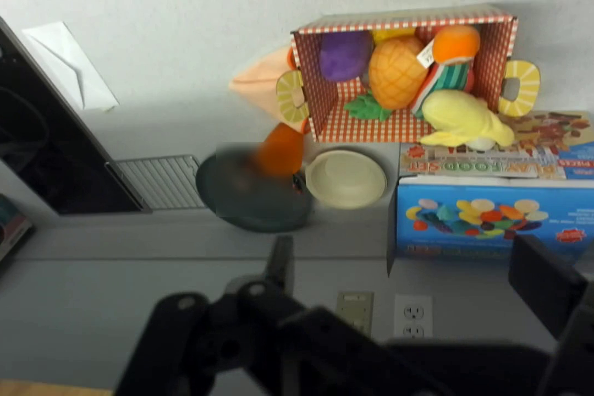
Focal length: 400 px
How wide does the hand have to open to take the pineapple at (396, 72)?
0.08 m
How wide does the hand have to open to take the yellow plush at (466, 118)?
0.07 m
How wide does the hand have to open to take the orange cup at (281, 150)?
0.08 m
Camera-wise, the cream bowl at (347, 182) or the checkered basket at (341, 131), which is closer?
The checkered basket
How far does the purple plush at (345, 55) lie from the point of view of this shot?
0.56 m
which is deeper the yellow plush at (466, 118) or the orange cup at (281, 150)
The orange cup
